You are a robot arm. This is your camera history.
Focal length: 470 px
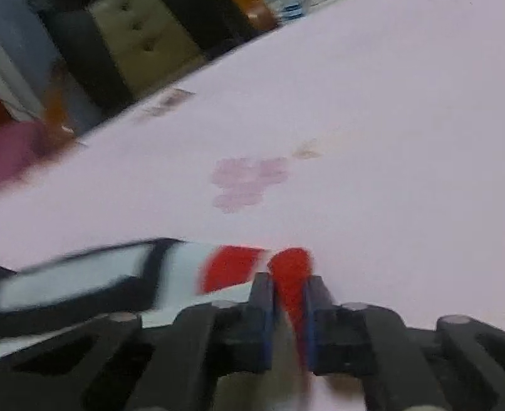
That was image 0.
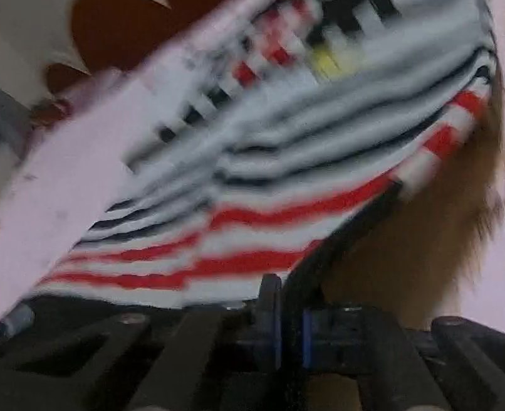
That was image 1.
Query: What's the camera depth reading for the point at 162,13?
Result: 2051 millimeters
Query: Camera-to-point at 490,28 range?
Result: 279 millimeters
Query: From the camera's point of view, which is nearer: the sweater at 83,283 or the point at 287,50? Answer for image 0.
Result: the sweater at 83,283
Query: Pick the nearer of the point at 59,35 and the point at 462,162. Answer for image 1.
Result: the point at 462,162
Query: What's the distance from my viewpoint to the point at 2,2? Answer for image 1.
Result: 2213 millimeters
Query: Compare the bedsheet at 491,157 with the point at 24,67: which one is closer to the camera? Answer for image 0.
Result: the bedsheet at 491,157
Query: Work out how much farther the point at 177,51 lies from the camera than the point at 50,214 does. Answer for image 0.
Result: 925 millimeters
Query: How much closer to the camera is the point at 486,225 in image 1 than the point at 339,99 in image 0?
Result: 46 millimeters
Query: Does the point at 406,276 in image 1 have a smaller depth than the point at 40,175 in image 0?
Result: yes
